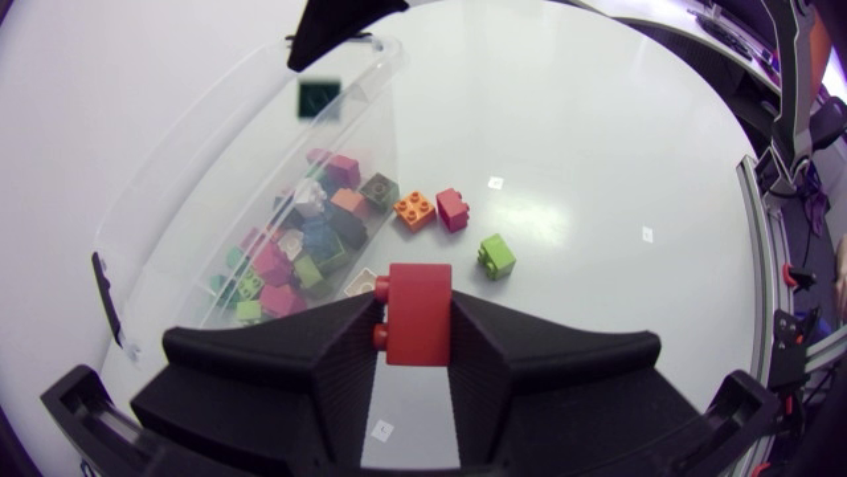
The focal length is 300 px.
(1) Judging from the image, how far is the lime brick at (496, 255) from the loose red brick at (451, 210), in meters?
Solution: 0.062m
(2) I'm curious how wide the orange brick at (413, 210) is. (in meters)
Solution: 0.035m
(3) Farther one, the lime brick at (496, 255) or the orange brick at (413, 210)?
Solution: the orange brick
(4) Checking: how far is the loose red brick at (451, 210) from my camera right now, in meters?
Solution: 0.285m
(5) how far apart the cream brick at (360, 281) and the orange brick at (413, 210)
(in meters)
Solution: 0.088m
